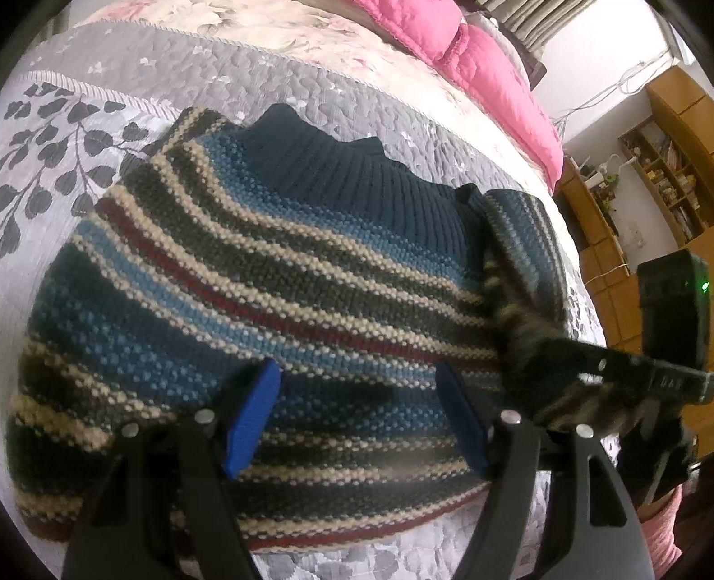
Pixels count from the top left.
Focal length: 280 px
The camera sees the spot at (442, 149) at a depth of 31 cm.
In camera coordinates, the spot at (152, 136) has a depth of 13 cm.
The spot at (442, 149) and the spot at (528, 357) are 27 cm apart.
The spot at (259, 421) is at a depth of 8 cm.
The spot at (559, 147) is more remote from the camera than the spot at (528, 357) by 57 cm.
From where the picture was taken, the spot at (346, 490) is about 10 cm away.
